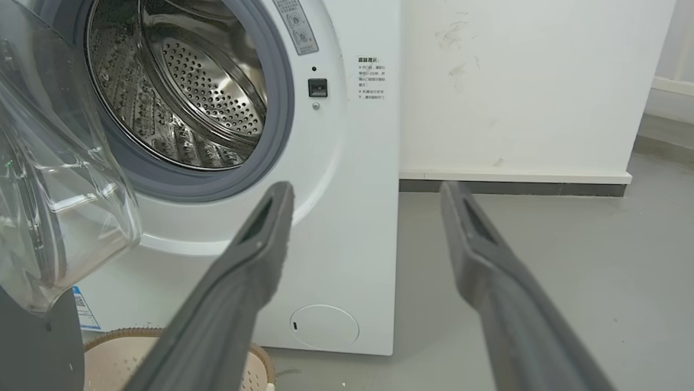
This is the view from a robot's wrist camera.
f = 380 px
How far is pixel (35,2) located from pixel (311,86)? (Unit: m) Somewhere around 0.349 metres.
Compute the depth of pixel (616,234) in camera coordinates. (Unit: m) Close to 0.951 metres.
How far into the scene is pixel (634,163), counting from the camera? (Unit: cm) Close to 126.3 centimetres.
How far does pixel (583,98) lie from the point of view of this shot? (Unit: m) Maybe 0.972 metres.
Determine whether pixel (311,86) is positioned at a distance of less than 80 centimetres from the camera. Yes
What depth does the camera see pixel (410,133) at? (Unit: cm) That's 105.4 centimetres.
